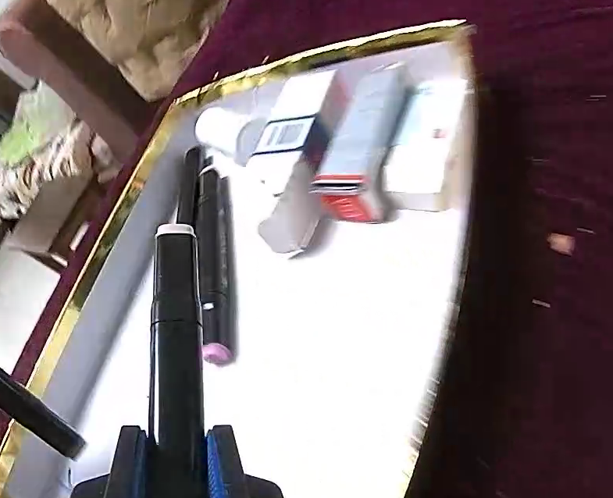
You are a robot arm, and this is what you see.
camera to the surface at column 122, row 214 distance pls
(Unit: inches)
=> Approximately 11 in.
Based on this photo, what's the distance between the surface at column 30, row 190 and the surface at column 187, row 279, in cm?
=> Just about 197 cm.
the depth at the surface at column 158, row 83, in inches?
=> Somewhere near 38 in.
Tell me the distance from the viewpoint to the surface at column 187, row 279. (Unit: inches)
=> The surface at column 187, row 279 sits about 5 in away.
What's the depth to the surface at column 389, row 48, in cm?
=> The depth is 24 cm.
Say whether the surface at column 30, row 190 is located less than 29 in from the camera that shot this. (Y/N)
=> N.
